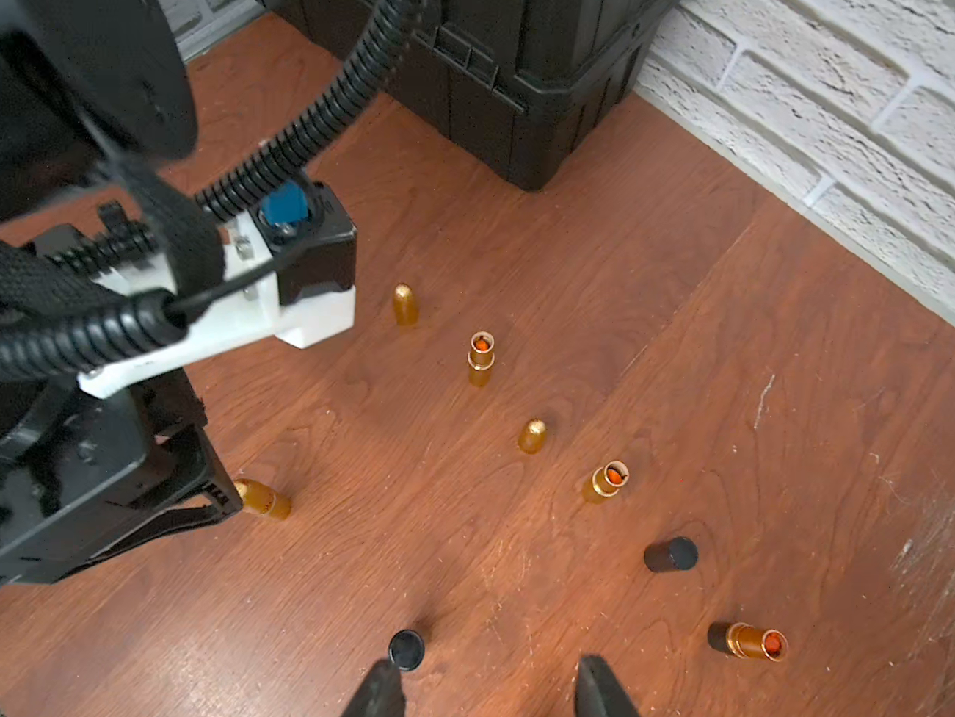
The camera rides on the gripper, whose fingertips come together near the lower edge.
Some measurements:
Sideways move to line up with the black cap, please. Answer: right 11.1 centimeters
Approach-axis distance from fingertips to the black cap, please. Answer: 18.8 centimeters
